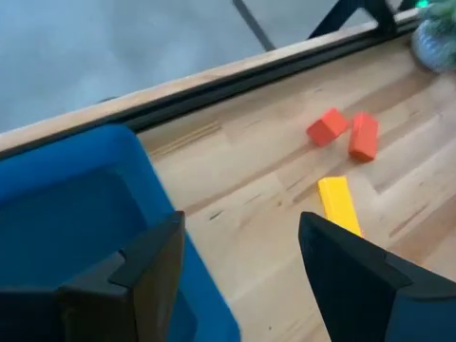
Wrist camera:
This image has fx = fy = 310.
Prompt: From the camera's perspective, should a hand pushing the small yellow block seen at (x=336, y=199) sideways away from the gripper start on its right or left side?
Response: left

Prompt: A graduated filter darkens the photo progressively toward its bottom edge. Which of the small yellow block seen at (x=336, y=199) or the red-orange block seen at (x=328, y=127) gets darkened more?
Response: the small yellow block

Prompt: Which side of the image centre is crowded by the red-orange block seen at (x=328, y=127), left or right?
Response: right

